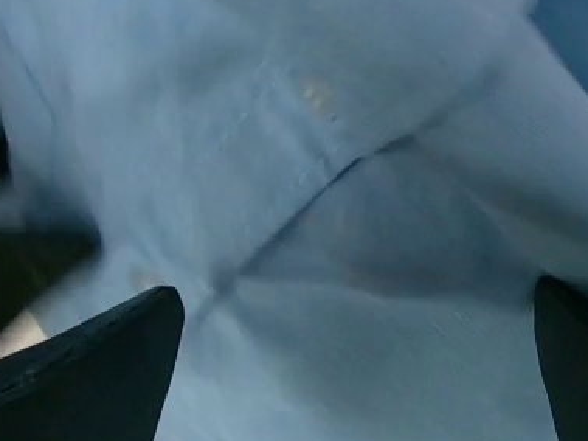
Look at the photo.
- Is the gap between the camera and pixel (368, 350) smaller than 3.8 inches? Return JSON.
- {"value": false}
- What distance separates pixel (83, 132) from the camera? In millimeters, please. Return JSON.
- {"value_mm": 200}
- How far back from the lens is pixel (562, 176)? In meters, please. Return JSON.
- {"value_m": 0.112}
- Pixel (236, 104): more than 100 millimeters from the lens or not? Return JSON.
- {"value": true}
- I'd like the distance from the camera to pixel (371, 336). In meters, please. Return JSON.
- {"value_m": 0.161}
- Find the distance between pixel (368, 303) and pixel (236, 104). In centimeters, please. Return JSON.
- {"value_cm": 6.1}
